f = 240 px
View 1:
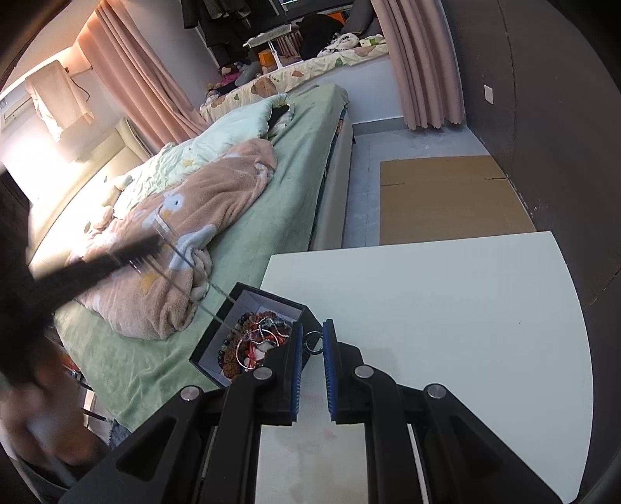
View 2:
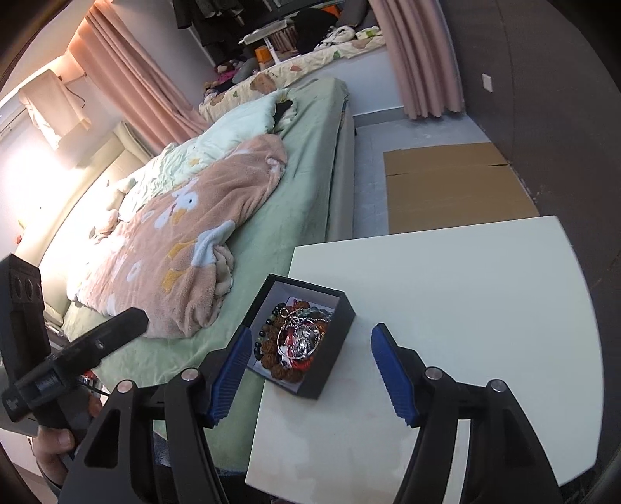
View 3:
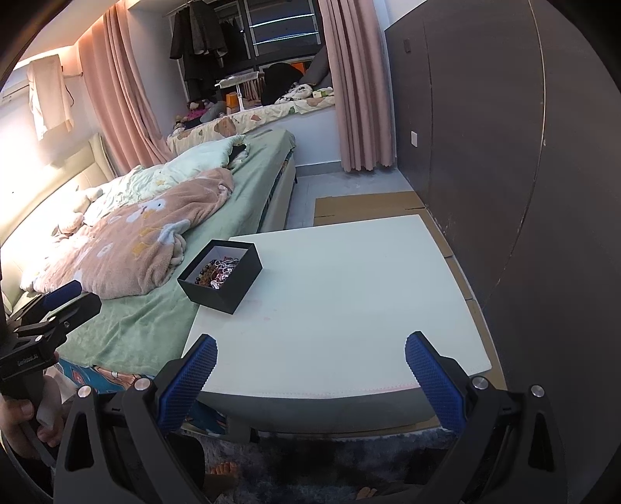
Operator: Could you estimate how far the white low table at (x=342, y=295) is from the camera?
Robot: 14.7 in or so.
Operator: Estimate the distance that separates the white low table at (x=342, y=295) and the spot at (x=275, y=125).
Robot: My estimate is 69.2 in.
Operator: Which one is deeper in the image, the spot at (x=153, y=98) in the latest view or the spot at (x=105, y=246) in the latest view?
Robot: The spot at (x=153, y=98) in the latest view is further.
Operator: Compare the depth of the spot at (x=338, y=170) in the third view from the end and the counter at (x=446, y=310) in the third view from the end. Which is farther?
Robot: The spot at (x=338, y=170) in the third view from the end is the more distant one.
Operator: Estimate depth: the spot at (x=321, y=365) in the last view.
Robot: Its depth is about 11.4 in.
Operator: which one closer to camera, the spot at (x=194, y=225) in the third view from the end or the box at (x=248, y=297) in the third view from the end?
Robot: The box at (x=248, y=297) in the third view from the end is nearer the lens.
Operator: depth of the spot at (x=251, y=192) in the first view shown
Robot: 21.0 in or so.
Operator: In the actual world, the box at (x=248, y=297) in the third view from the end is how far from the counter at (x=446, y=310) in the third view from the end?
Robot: Looks like 9.3 in.
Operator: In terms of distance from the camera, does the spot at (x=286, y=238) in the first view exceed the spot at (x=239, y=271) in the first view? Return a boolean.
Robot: true
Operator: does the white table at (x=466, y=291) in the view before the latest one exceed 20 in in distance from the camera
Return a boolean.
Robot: false
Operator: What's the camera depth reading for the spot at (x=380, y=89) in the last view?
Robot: The spot at (x=380, y=89) in the last view sits about 51.3 in away.
